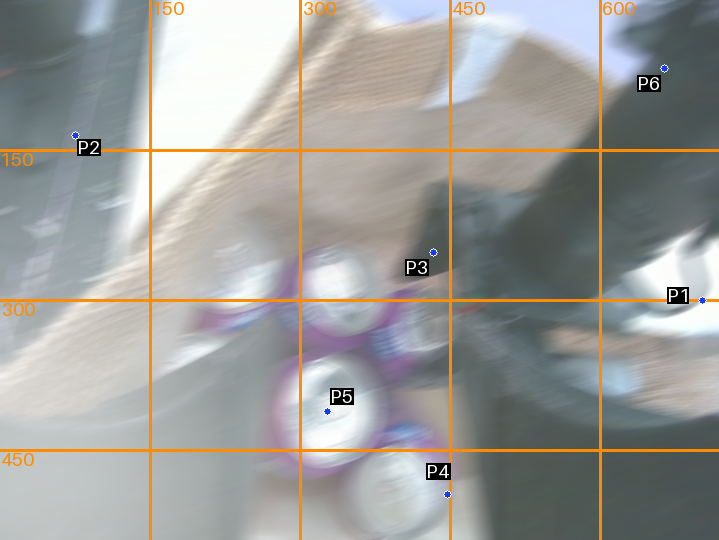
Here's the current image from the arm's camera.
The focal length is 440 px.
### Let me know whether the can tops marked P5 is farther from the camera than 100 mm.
Yep

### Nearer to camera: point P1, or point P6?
I'd say point P6.

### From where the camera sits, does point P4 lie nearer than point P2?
Yep

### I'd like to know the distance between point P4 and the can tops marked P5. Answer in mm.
Straight line: 88 mm.

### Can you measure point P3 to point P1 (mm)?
Best guess: 148 mm.

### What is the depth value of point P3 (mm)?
Point P3 sits about 284 mm away.

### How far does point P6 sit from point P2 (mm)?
Approximately 361 mm.

